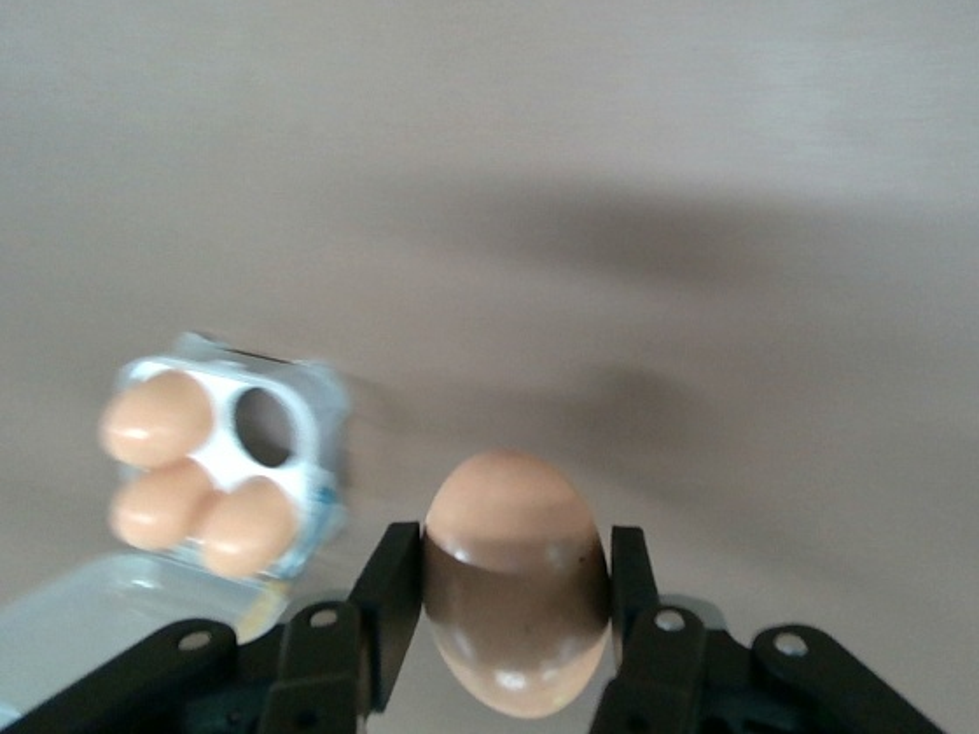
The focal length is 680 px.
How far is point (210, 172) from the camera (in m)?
0.324
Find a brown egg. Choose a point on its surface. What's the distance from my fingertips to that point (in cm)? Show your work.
Where the fingertips would meet: at (519, 563), depth ~ 16.4 cm
Brown egg: at (158, 420), depth ~ 29.6 cm
Ahead = object depth - fingertip depth = 29.6 - 16.4 = 13.2 cm
Right of the fingertips ~ -16.8 cm
Down from the fingertips ~ -1.4 cm
Total distance = sqrt(ahead**2 + right**2 + down**2) = sqrt(13.2**2 + (-16.8)**2 + (-1.4)**2) = 21.4 cm
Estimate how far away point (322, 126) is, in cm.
30.5
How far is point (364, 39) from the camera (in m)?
0.291
